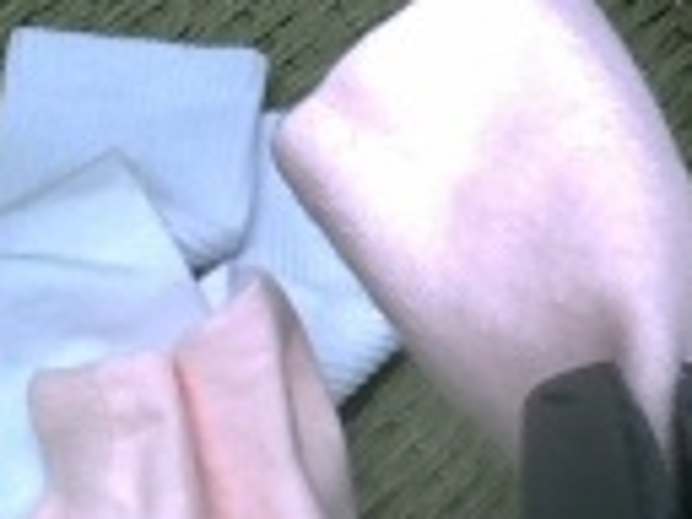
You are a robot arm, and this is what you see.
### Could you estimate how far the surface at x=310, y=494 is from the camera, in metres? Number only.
0.262

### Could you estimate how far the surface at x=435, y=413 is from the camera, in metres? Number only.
0.326

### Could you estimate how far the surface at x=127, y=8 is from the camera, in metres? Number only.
0.363

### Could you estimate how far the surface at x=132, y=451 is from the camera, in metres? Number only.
0.259

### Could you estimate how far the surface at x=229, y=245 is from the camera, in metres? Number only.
0.316

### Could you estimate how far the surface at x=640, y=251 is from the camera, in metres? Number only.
0.121

